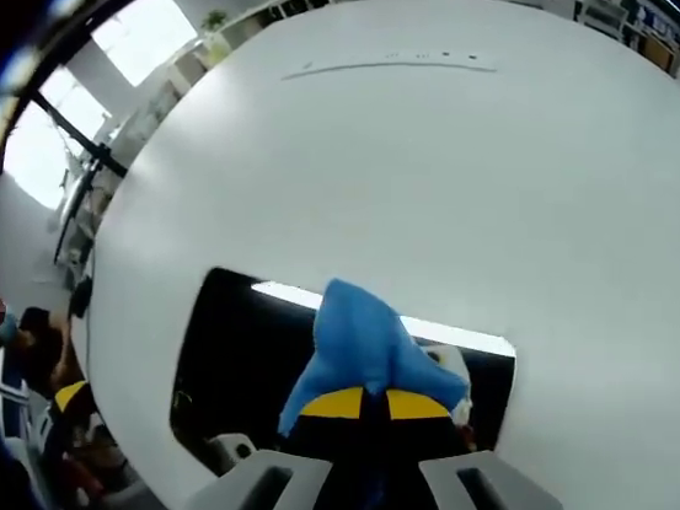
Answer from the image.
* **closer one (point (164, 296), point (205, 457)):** Point (205, 457)
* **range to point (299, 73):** 319 millimetres
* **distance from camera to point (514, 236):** 135 millimetres
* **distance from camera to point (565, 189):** 133 millimetres
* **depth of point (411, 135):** 194 millimetres
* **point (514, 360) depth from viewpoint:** 104 millimetres
